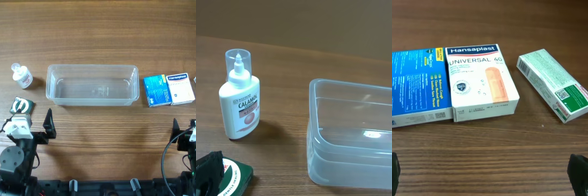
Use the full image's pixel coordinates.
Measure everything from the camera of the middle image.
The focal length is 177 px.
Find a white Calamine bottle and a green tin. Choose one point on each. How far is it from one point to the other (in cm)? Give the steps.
White Calamine bottle: at (241, 106), depth: about 24.2 cm
Green tin: at (237, 175), depth: about 21.1 cm
Difference in the image plane: about 8.2 cm
Depth difference = 24.2 - 21.1 = 3.1 cm
Total distance = sqrt(difference in the image plane^2 + depth difference^2) = sqrt(8.2^2 + 3.1^2) = 8.8 cm
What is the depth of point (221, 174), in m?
0.094
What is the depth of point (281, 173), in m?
0.249
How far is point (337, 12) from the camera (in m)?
0.528
